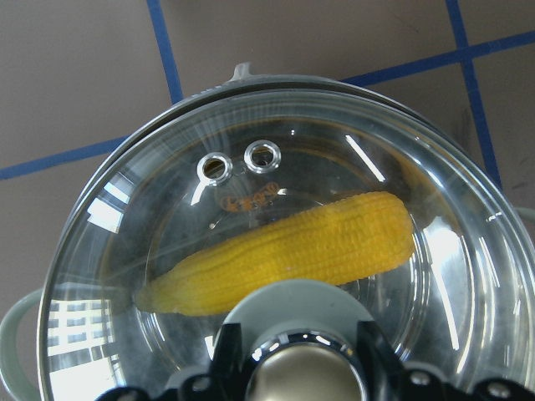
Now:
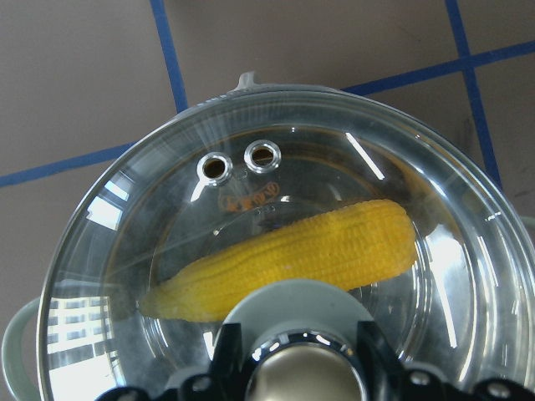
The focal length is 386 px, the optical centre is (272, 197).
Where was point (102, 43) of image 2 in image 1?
[95, 34]
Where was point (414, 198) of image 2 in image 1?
[412, 192]
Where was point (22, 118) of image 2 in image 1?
[15, 111]
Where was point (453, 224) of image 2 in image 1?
[452, 217]
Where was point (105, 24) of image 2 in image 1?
[99, 15]
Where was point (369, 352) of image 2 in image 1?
on the gripper
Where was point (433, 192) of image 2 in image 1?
[432, 184]
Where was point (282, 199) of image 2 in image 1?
[279, 192]
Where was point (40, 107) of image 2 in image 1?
[33, 100]
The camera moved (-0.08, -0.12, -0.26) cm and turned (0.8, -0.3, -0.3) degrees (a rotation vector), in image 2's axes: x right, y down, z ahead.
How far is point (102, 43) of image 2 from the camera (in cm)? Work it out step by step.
Same point in image 1: (95, 34)
Lens distortion: small
With the camera's turn undone = (95, 34) rotated by (-0.8, 0.3, 0.3) degrees = (99, 40)
Disparity in x = 99 - 102 = -3 px, too small to triangulate
Estimated depth ~ 32.0 cm
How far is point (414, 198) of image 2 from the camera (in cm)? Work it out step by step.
Same point in image 1: (412, 192)
Lens distortion: small
With the camera's turn undone = (412, 192) rotated by (-0.8, 0.3, 0.3) degrees = (414, 198)
Disparity in x = 414 - 414 = 0 px, too small to triangulate
Estimated depth ~ 22.0 cm
